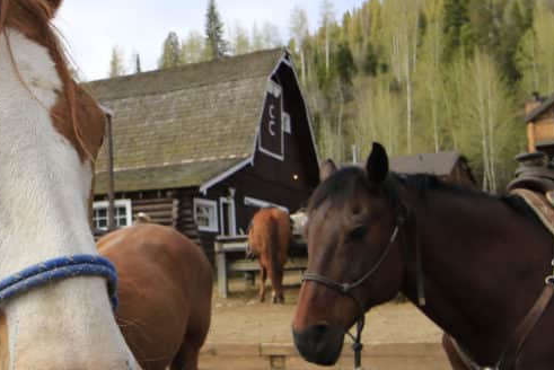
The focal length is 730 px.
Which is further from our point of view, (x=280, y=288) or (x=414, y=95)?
(x=414, y=95)

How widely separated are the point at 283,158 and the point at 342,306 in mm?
22691

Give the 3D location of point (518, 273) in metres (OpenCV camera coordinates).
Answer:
(1.10, 0.42, 3.59)

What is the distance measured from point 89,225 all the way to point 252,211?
72.4ft

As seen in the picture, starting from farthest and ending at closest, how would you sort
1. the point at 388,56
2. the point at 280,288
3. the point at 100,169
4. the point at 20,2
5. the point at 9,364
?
the point at 388,56 > the point at 100,169 > the point at 280,288 > the point at 20,2 > the point at 9,364

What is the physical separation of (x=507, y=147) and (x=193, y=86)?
35.0m

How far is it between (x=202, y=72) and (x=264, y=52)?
2253 millimetres

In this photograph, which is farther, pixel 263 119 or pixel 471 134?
pixel 471 134

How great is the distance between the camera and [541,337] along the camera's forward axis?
3.45 metres

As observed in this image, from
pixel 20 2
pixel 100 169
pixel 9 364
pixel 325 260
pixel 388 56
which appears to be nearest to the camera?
pixel 9 364

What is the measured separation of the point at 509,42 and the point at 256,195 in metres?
57.1

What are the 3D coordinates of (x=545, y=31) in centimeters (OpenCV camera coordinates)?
(2246, -1303, 6767)

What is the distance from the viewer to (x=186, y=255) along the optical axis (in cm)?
606

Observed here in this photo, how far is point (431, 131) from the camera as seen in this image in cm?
5833

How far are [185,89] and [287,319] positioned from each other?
47.1ft

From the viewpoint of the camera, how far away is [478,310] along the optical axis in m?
3.56

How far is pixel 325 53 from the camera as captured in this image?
7676 centimetres

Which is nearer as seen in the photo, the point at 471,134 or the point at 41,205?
the point at 41,205

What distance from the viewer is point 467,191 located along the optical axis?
3.85m

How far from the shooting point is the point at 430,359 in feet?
22.8

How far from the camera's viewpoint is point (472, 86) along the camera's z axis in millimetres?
57442

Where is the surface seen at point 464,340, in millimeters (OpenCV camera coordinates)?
(890, 757, 3694)

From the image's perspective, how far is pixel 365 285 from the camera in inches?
135
